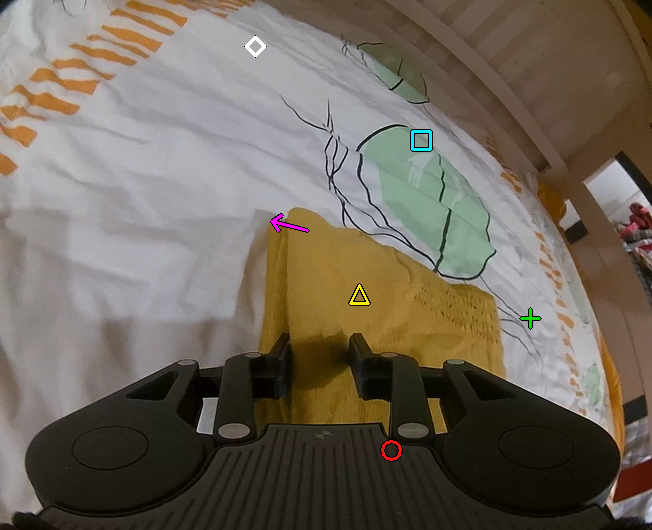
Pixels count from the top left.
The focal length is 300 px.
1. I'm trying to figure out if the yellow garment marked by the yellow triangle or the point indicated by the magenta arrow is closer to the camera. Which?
yellow garment marked by the yellow triangle
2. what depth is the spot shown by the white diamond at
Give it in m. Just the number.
0.281
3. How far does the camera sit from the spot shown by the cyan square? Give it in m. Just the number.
0.388
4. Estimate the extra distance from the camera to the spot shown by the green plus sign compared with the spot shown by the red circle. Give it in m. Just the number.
0.324
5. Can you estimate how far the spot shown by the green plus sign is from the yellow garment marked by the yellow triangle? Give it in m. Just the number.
0.365
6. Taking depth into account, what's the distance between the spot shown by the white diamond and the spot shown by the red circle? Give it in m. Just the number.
0.392
